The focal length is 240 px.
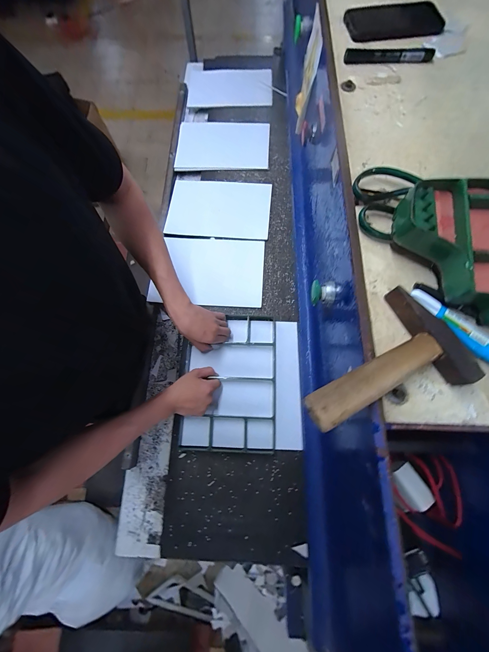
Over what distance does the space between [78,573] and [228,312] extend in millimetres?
1260

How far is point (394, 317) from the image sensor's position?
0.891 ft

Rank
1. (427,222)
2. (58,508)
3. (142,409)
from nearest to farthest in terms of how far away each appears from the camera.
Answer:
(427,222), (142,409), (58,508)

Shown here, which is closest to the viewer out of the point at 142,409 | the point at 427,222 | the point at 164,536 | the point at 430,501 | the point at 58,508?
the point at 427,222

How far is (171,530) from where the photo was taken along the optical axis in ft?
1.596

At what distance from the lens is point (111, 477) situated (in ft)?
3.969

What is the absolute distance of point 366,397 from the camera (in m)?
0.212

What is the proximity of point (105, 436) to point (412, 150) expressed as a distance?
0.638 m

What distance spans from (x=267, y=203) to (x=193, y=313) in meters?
0.453

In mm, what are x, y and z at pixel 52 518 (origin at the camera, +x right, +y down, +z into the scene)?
(-776, 779, 963)

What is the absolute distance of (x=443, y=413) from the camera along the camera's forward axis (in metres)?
0.241

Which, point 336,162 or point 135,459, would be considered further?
point 135,459

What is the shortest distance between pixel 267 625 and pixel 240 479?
0.768 meters

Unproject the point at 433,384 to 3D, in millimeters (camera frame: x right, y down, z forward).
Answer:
(198, 62, 250)

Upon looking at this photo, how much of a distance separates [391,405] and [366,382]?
2.15 inches

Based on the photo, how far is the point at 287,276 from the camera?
2.106 feet

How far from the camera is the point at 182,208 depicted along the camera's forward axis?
0.767 meters

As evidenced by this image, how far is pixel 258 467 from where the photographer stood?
513 millimetres

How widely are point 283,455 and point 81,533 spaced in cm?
112.8

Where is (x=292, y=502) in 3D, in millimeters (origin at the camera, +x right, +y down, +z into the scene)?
(100, 364, 491)

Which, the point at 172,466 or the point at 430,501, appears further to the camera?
the point at 172,466

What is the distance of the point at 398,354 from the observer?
233mm

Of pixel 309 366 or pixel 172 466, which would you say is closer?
pixel 309 366
